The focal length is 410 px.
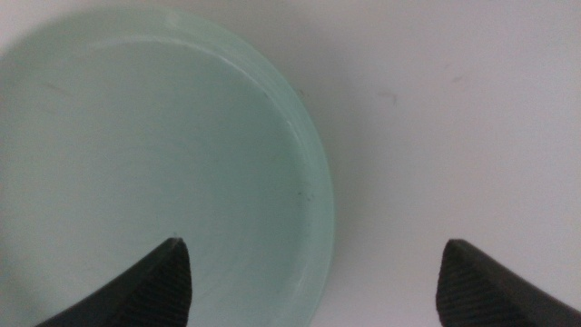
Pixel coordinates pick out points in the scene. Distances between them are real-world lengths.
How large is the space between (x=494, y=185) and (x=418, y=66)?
0.065 metres

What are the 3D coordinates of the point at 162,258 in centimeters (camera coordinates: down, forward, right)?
(2.3, 10.2, -3.0)

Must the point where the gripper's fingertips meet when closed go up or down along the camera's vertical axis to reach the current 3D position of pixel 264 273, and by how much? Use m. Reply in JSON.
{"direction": "down", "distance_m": 0.020}

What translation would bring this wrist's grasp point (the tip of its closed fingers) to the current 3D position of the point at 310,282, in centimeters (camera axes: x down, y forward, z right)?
(2.4, 7.8, 0.5)

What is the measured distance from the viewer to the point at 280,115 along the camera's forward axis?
19.7 cm

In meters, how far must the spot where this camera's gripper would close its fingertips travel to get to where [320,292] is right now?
0.082

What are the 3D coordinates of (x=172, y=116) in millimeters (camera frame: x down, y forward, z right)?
(-24, 202, -55)

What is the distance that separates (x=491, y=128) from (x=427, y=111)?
3.0cm

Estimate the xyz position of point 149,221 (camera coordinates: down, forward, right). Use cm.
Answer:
(2.7, 20.3, -6.7)

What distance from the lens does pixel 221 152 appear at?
200mm

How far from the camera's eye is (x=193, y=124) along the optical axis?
20.1cm

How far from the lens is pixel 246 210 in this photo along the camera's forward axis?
0.199 m

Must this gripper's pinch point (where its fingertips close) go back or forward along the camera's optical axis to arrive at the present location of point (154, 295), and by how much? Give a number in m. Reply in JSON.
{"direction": "back", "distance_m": 0.025}

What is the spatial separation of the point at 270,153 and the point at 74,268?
114mm

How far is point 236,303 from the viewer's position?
199 millimetres

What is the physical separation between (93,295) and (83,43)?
0.162 m

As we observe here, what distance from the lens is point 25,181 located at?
0.687 feet

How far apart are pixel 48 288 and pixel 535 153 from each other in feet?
0.798

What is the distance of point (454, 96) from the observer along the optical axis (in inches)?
7.49

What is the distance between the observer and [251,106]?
0.652 feet

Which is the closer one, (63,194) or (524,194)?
(524,194)

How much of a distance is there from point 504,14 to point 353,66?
72 mm

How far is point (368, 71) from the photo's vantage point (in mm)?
194
